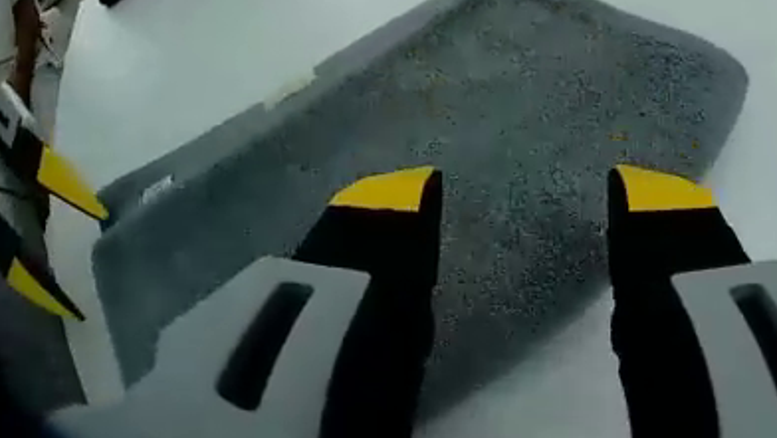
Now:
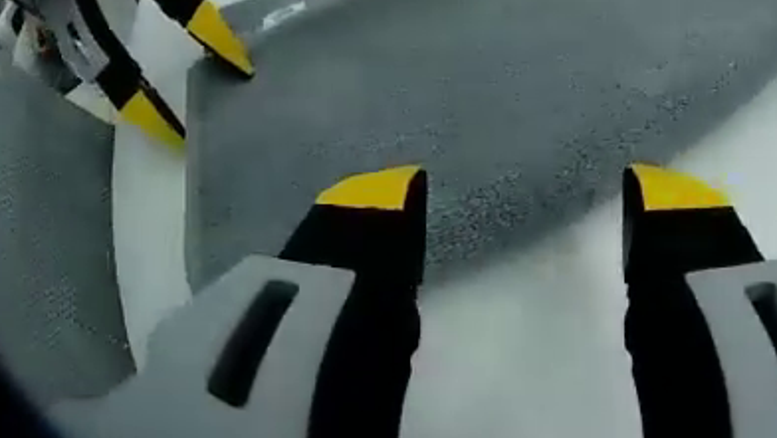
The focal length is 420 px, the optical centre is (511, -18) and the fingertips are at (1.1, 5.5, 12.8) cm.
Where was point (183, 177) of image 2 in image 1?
[111, 354]
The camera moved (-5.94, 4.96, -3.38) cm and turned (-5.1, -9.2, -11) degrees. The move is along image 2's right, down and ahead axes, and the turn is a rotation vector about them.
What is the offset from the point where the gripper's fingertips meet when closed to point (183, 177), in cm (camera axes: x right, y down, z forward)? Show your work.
In image 1: (111, 354)
Lens distortion: too large to triangulate
Depth ~ 15.8 cm
Right of the camera ~ -18.0 cm
Down from the camera ~ 10.7 cm
Offset = (right, down, depth) - fingertips = (-18.0, 10.7, 15.8) - (1.1, 5.5, 12.8) = (-19.1, 5.2, 3.0) cm
Is that point where the fingertips would close? no
